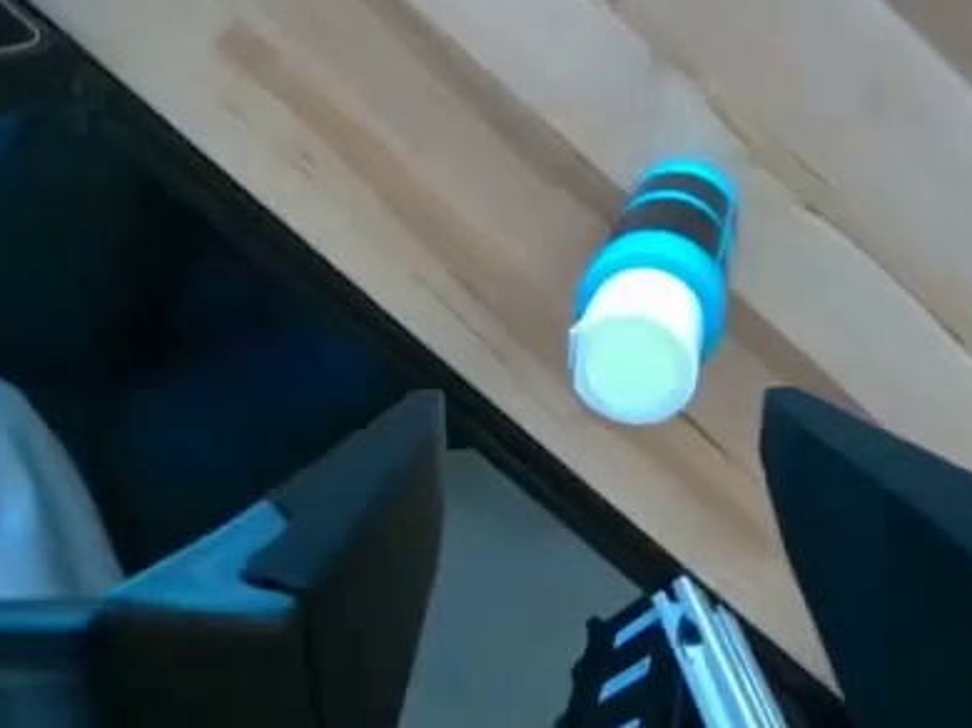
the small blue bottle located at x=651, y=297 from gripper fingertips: 6.0 cm
